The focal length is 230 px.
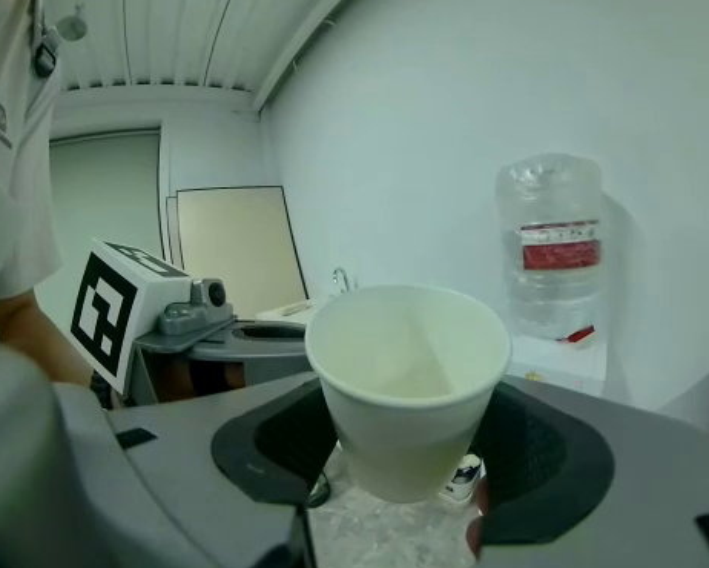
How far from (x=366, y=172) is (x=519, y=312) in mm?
1001

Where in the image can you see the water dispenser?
(557, 266)

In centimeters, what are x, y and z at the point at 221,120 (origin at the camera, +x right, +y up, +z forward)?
(-141.0, 156.1, 191.5)

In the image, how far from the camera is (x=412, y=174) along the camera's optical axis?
2.986 feet

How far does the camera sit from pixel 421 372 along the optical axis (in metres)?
0.10

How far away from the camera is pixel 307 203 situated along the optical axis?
170.5cm

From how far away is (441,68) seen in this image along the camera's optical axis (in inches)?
25.63

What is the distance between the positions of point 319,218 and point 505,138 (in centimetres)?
127.3

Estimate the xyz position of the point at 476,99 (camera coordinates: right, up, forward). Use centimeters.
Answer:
(40.7, 65.8, 59.1)

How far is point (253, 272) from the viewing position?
186.4 centimetres

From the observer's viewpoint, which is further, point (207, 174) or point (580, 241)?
point (207, 174)

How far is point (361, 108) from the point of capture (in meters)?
1.06

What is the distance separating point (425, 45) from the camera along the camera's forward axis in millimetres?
661

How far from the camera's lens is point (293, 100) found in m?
1.62

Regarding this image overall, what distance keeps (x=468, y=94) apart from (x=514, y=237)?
612mm

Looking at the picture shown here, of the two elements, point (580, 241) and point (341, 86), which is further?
point (341, 86)

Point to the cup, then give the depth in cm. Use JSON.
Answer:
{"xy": [407, 387], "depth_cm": 9.6}

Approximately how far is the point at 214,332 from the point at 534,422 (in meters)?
0.19

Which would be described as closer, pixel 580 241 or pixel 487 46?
pixel 580 241
